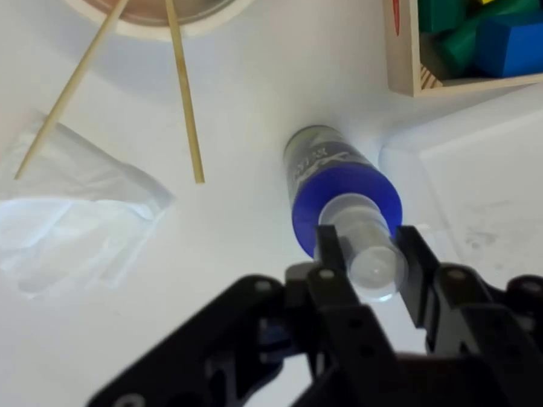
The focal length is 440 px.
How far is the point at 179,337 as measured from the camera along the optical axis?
100 mm

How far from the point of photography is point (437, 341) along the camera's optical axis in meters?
0.12

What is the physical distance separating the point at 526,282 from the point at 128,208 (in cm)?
27.5

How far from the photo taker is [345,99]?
0.32 meters

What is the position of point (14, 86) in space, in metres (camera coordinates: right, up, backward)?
(-0.179, 0.082, -0.316)

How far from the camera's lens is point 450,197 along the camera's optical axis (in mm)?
332

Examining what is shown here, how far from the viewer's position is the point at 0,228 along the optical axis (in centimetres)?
32.3

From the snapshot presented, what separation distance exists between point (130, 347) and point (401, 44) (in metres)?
0.32

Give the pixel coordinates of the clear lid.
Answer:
(377, 269)

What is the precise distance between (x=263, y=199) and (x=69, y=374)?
0.23m

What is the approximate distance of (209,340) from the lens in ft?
0.32

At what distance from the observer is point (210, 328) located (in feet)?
0.34

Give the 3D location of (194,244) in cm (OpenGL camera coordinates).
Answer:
(-6.1, -3.3, -35.2)

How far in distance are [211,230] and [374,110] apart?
0.503ft

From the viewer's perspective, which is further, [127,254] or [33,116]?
[127,254]

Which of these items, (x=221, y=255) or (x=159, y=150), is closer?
(x=159, y=150)

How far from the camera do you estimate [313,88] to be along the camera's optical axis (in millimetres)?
314

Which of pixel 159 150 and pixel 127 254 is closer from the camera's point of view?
pixel 159 150
